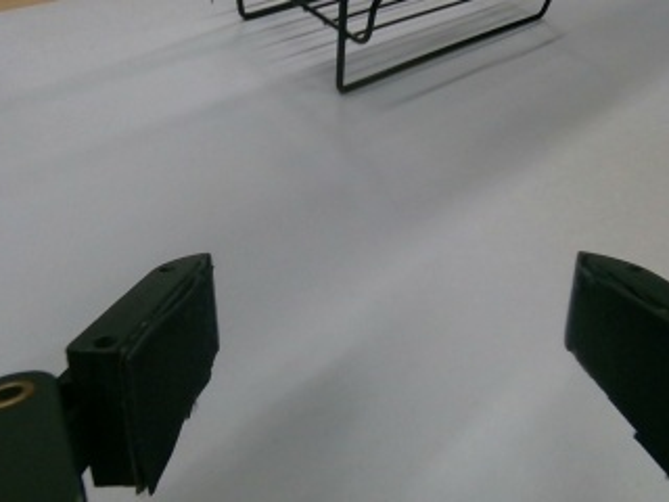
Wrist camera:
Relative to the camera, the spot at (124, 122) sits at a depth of 23.1 cm.
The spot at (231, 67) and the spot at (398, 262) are 16.5 cm apart.
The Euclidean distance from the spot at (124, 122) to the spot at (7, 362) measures 13.1 cm.
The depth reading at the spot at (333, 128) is 23.7 cm.
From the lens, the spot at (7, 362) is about 14.9 cm away.
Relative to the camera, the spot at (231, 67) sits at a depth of 26.8 cm.
